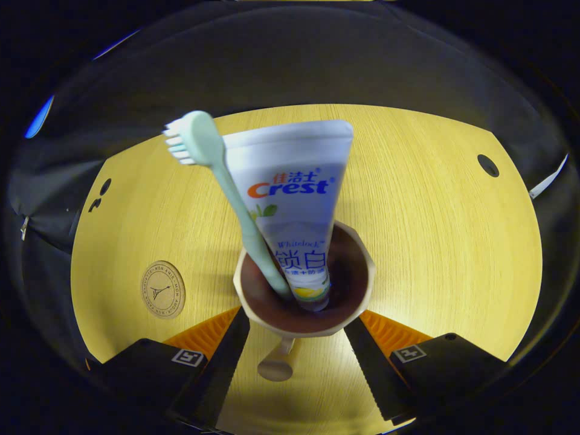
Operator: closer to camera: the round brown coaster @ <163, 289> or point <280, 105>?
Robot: the round brown coaster @ <163, 289>
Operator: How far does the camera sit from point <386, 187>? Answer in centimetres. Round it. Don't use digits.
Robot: twenty-three centimetres
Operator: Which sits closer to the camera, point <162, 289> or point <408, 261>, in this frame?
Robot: point <408, 261>
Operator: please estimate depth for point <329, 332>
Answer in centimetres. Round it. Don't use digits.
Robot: nine centimetres
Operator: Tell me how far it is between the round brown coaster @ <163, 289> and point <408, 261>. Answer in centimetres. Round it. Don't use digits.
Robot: thirty-two centimetres
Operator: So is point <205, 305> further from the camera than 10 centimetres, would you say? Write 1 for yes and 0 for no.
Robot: 1
